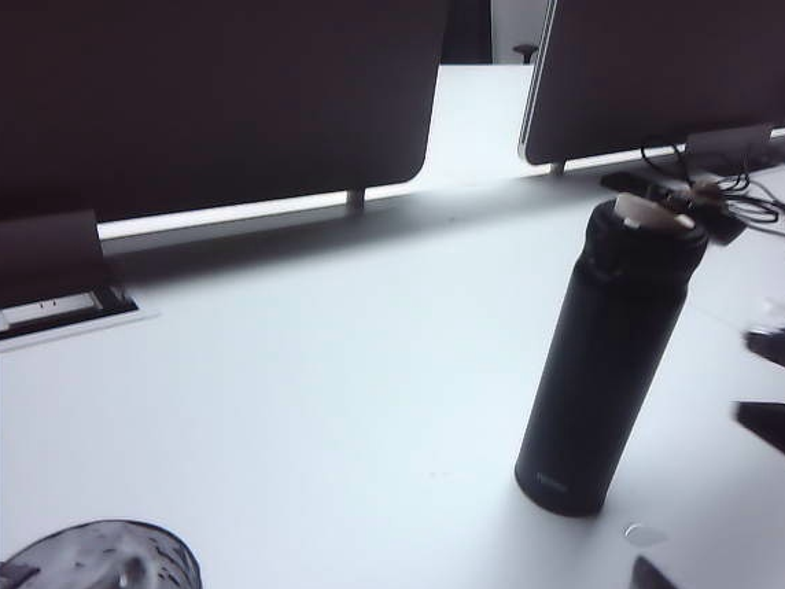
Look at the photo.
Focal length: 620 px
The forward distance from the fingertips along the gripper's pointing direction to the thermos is 24.3 cm.
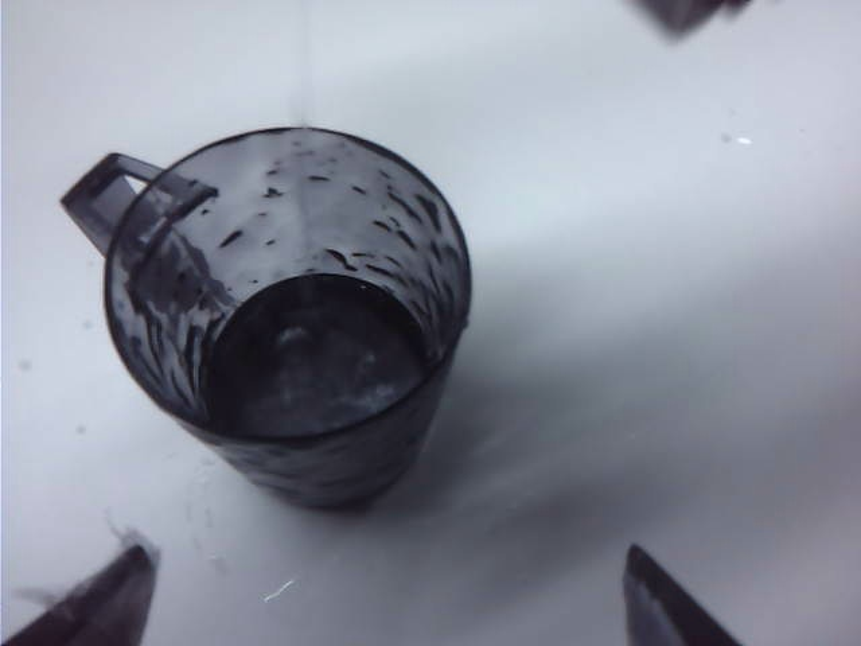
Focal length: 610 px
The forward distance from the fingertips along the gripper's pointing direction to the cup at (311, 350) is 11.4 cm.
